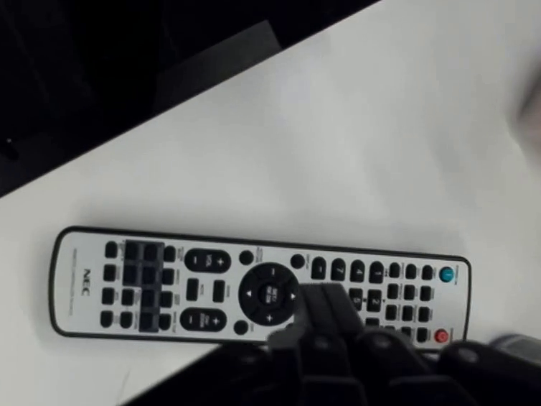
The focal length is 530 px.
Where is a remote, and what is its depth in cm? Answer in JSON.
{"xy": [143, 286], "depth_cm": 24.9}
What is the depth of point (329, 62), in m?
0.282
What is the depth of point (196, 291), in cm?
25.4
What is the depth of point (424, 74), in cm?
29.2
